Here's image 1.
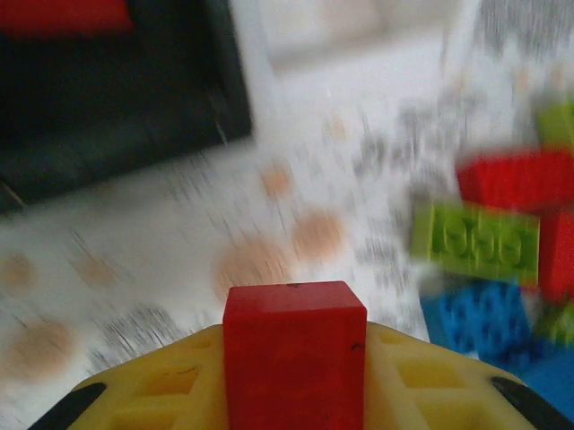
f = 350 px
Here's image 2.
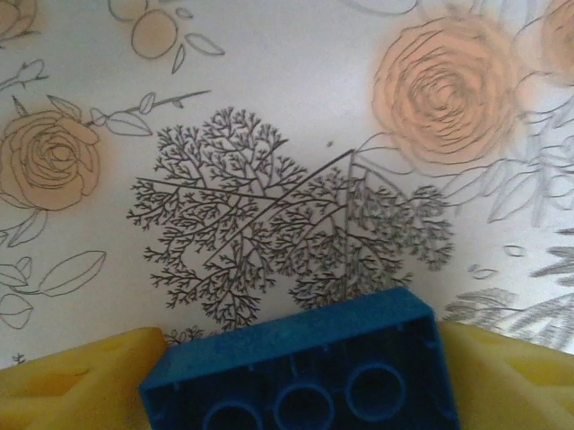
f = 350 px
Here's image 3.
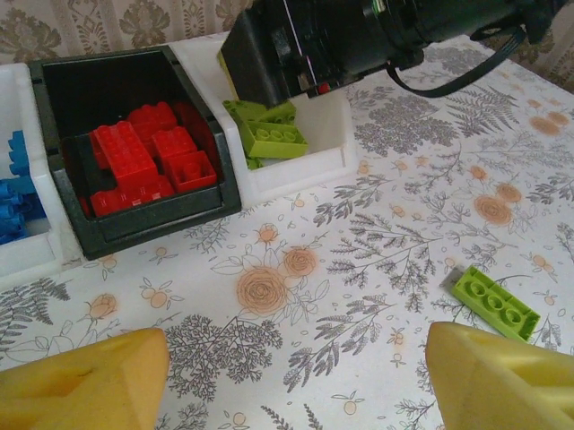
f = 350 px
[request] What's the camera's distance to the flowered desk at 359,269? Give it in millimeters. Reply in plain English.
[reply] The flowered desk at 359,269 sits about 300mm away.
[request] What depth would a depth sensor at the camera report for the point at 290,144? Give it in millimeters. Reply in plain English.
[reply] Depth: 348mm.
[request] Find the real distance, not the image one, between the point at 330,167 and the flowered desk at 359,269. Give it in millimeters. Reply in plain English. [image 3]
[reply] Just about 95mm.
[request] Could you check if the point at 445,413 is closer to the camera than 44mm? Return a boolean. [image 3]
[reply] false
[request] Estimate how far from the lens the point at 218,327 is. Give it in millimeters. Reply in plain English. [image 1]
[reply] Around 88mm.
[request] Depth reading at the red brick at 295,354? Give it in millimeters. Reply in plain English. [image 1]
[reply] Approximately 74mm.
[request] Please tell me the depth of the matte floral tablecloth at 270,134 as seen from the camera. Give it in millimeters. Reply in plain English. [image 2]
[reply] Estimated at 92mm.
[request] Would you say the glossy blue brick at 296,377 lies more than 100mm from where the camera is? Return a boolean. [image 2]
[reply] false
